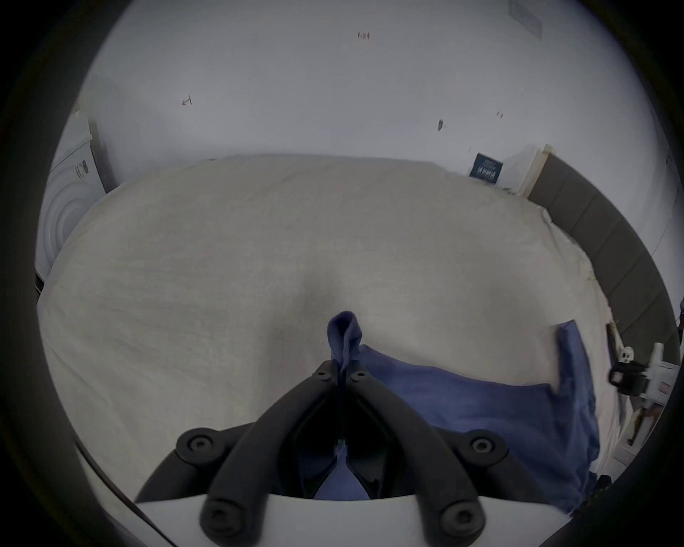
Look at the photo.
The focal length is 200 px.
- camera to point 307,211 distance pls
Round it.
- 14 inches
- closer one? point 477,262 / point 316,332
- point 316,332
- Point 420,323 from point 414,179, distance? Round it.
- 19 inches
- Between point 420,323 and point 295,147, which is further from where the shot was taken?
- point 295,147
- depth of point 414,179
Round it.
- 21 inches
